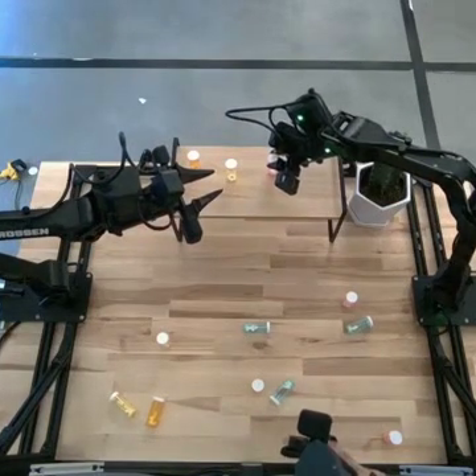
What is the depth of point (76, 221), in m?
0.722
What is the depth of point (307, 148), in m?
0.863
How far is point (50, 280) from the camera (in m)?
0.884
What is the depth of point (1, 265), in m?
0.799
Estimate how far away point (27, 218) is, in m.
0.703
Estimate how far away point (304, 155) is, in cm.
87.6
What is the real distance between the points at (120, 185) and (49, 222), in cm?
14.7
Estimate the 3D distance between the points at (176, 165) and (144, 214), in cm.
11.3
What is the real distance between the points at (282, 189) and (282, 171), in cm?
4.0
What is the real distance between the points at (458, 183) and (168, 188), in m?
0.477
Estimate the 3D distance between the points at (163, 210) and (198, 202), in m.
0.068
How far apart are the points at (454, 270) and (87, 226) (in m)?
0.722
